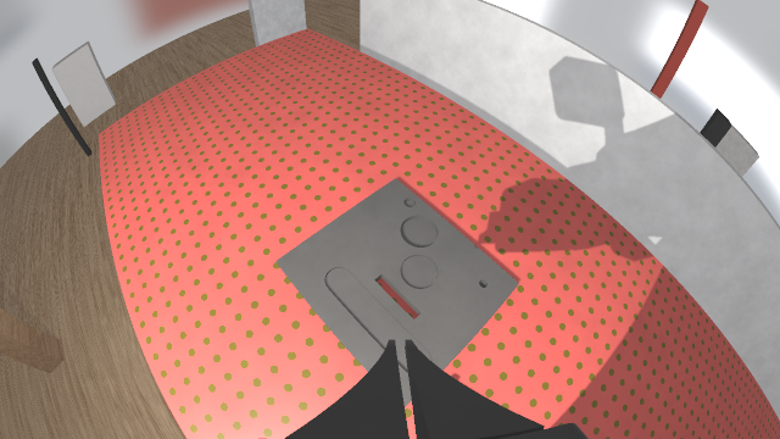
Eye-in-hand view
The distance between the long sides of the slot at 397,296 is 10 millimeters.
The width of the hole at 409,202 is 14 millimeters.
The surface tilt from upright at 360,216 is 90 deg.
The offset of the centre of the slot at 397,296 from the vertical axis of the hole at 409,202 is 121 millimeters.
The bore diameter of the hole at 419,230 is 44 millimeters.
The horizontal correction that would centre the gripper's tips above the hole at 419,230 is 160 millimeters.
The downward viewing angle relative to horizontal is 56 deg.
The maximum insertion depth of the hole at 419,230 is 7 millimeters.
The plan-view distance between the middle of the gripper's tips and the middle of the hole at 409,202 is 198 millimeters.
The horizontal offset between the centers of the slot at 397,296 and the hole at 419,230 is 83 millimeters.
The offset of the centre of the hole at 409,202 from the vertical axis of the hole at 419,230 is 42 millimeters.
